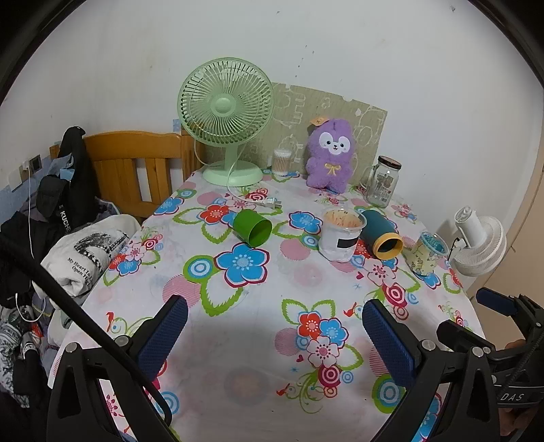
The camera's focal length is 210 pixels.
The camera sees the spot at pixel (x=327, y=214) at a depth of 34.4cm.
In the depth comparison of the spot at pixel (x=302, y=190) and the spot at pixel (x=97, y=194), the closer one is the spot at pixel (x=302, y=190).
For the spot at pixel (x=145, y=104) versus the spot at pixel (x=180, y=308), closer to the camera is the spot at pixel (x=180, y=308).
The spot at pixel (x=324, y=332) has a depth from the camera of 24.2cm.
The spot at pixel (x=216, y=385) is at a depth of 17.4cm.
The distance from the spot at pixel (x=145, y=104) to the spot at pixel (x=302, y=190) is 62.7cm.
